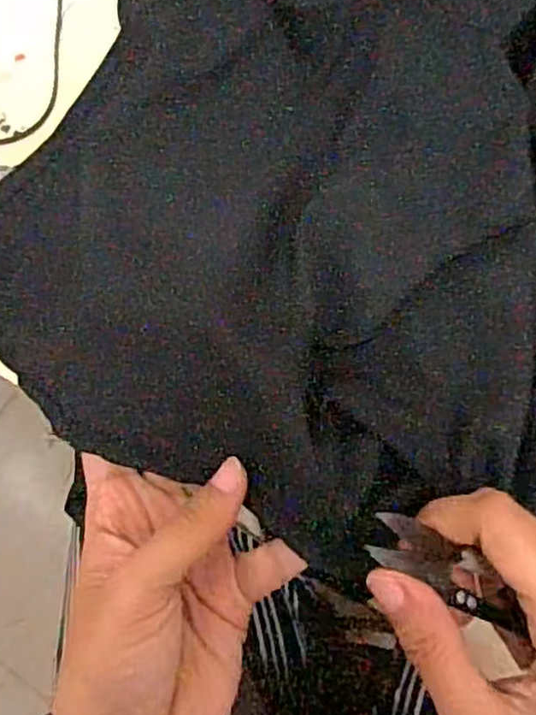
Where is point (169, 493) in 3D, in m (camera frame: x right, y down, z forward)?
(-0.041, 0.055, 0.285)

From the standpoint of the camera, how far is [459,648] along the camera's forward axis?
0.782 ft

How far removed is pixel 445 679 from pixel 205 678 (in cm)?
8.8

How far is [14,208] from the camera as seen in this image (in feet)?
1.37

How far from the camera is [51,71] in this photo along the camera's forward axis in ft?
1.58

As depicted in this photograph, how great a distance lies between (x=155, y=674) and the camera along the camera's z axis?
247mm

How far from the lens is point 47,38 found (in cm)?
48.8

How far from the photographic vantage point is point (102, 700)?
0.787 feet

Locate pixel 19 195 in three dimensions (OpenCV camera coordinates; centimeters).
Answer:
(-16.5, -10.8, 42.2)

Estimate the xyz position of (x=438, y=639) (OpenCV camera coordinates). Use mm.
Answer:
(57, 92, 238)

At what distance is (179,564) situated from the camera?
0.826 feet

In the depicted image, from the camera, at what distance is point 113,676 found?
0.24 metres

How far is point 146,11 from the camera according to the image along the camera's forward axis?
0.42m
